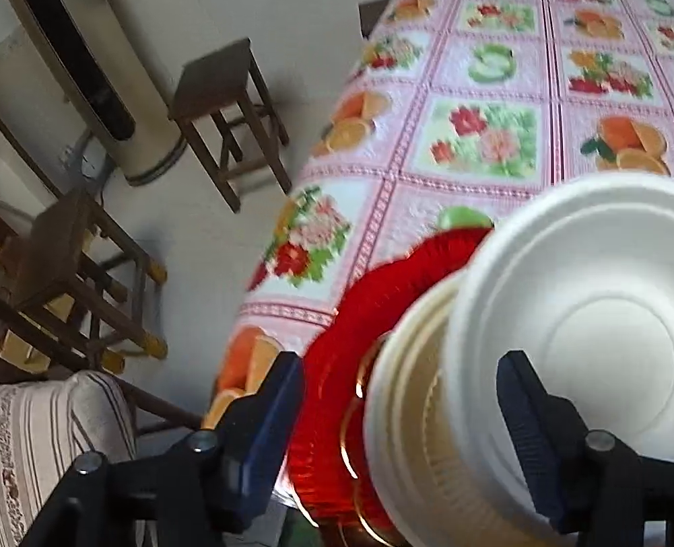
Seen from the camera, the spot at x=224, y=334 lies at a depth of forty-eight inches.
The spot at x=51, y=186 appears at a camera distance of fifty-eight inches.
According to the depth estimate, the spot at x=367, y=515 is six inches from the camera.
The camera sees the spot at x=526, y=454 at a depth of three inches.
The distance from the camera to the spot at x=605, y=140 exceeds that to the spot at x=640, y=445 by six inches.
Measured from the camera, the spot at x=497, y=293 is five inches away.
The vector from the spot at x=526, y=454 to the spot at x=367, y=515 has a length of four inches.
